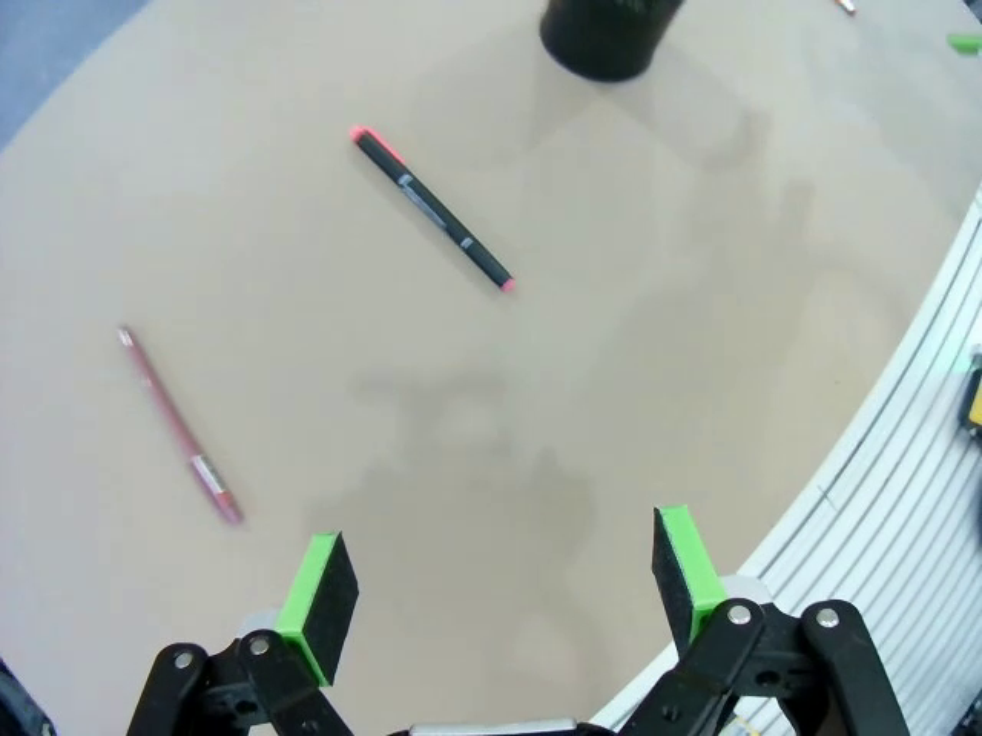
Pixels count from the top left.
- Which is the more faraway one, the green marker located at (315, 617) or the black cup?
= black cup
